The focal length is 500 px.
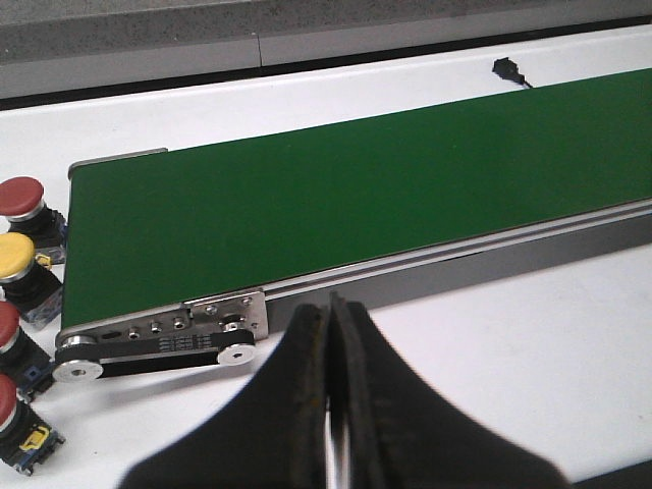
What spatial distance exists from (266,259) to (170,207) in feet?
0.29

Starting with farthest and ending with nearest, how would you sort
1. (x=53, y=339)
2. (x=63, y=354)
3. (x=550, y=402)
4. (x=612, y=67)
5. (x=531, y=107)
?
(x=612, y=67) > (x=531, y=107) > (x=53, y=339) > (x=550, y=402) > (x=63, y=354)

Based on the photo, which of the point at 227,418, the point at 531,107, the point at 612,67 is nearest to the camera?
the point at 227,418

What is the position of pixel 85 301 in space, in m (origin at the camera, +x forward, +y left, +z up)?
(0.329, 0.158, -0.052)

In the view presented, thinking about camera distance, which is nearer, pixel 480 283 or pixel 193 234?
pixel 193 234

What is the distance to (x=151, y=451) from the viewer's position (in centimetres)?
33.5

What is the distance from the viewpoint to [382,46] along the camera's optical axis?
0.61 meters

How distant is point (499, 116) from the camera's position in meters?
0.45

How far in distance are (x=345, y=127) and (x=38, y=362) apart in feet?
0.97

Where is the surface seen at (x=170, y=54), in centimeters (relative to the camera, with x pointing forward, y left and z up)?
(55.5, 17.2, 18.5)

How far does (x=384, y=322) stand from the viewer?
0.40m

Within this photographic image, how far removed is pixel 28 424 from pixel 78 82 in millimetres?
387

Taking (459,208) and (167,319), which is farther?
(459,208)

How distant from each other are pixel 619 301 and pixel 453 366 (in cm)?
15.6

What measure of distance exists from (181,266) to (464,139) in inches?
10.08

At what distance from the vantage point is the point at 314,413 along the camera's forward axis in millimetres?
76

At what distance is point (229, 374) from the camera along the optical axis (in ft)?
1.21

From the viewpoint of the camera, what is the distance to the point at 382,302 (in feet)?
1.32

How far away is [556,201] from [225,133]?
1.085ft

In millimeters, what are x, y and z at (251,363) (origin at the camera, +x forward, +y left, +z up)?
(375, 57, -106)

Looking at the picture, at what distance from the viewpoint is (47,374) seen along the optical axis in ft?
1.16

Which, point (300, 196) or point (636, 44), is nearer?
point (300, 196)

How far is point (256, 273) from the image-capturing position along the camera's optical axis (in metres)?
0.34
